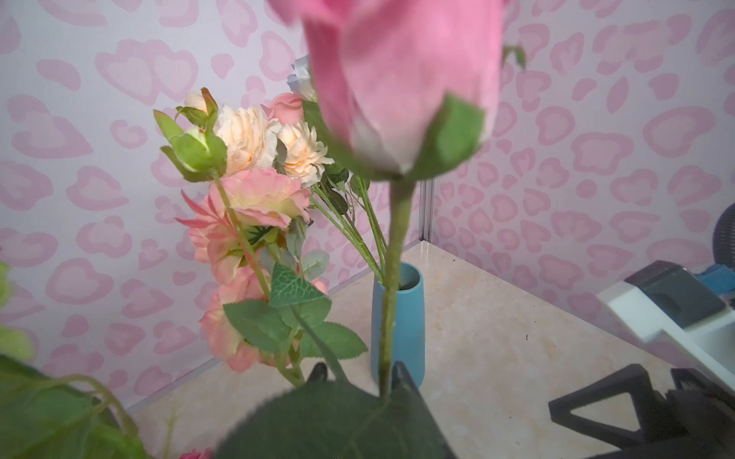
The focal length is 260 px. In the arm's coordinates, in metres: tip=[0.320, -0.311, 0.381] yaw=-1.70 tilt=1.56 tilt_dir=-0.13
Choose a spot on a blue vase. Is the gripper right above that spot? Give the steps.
Blue vase: pixel (409, 332)
Going straight down, the gripper lands: below the image
Gap right in the image ~ 0.065 m
Gap up in the image ~ 0.217 m
Image right, in the arm's axes = (cos(yaw), sin(yaw)) = (cos(-1.70), sin(-1.70)) = (-0.129, -0.992)
Image up, in the arm's axes = (-sin(yaw), cos(yaw)) = (0.992, -0.129)
Move = gap right * image right + gap up * image up = 0.065 * (-0.129, -0.992) + 0.217 * (0.992, -0.129) = (0.207, -0.092) m
New position = tip + move = (0.320, -0.311) + (0.207, -0.092) = (0.527, -0.403) m
Distance to move = sqrt(0.207**2 + (-0.092)**2) = 0.227 m
Lined up (within 0.02 m)? 0.227 >= 0.02, so no
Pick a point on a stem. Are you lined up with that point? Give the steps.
Stem: pixel (246, 246)
Going straight down, the gripper lands: below the image
Gap right in the image ~ -0.060 m
Gap up in the image ~ 0.064 m
Image right, in the arm's axes = (cos(yaw), sin(yaw)) = (cos(-1.70), sin(-1.70)) = (-0.129, -0.992)
Image up, in the arm's axes = (-sin(yaw), cos(yaw)) = (0.992, -0.129)
Move = gap right * image right + gap up * image up = -0.060 * (-0.129, -0.992) + 0.064 * (0.992, -0.129) = (0.071, 0.051) m
New position = tip + move = (0.320, -0.311) + (0.071, 0.051) = (0.391, -0.260) m
Distance to move = sqrt(0.071**2 + 0.051**2) = 0.087 m
Lined up (within 0.02 m)? 0.087 >= 0.02, so no
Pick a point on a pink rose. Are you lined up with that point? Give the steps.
Pink rose: pixel (284, 110)
Going straight down, the gripper lands: below the image
Gap right in the image ~ -0.075 m
Gap up in the image ~ 0.259 m
Image right, in the arm's axes = (cos(yaw), sin(yaw)) = (cos(-1.70), sin(-1.70)) = (-0.129, -0.992)
Image up, in the arm's axes = (-sin(yaw), cos(yaw)) = (0.992, -0.129)
Move = gap right * image right + gap up * image up = -0.075 * (-0.129, -0.992) + 0.259 * (0.992, -0.129) = (0.267, 0.041) m
New position = tip + move = (0.320, -0.311) + (0.267, 0.041) = (0.587, -0.270) m
Distance to move = sqrt(0.267**2 + 0.041**2) = 0.270 m
Lined up (within 0.02 m)? 0.270 >= 0.02, so no
